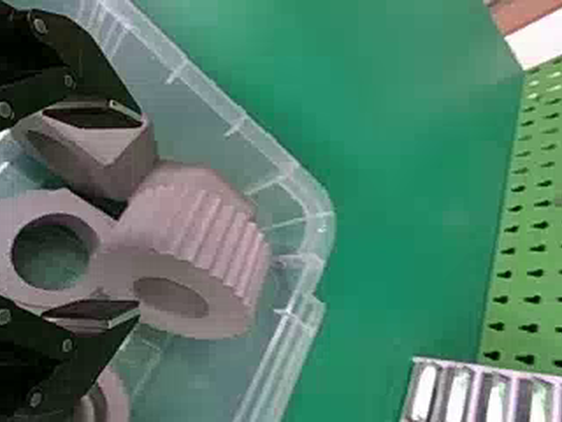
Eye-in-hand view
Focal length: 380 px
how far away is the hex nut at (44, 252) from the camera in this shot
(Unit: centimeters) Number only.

29.6

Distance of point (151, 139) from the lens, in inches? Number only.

11.0

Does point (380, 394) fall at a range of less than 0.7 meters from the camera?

Yes

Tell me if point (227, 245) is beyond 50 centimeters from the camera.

No

